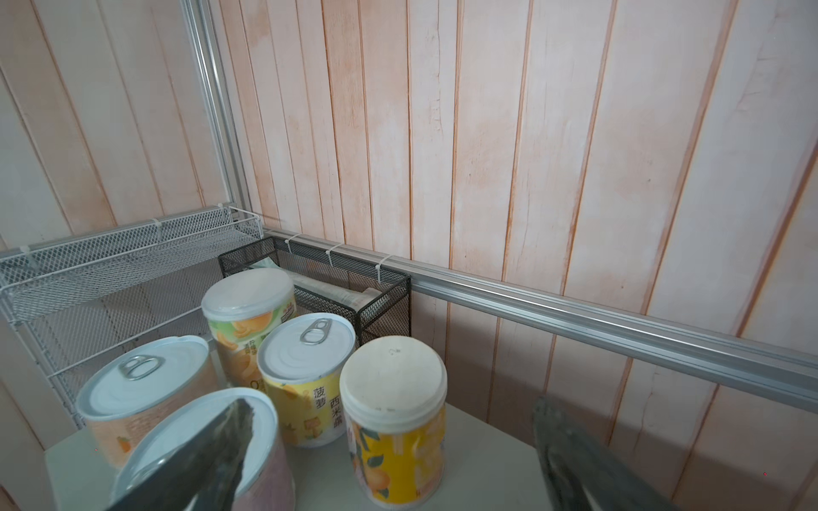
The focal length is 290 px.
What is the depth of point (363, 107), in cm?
41.5
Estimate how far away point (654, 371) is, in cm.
30.4
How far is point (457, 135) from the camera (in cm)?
35.4
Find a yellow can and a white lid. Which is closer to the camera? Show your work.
Yellow can: at (305, 352), depth ≈ 21.7 cm
White lid: at (393, 375), depth ≈ 17.2 cm
Comparison: 17.2 < 21.7
Closer to the camera: white lid
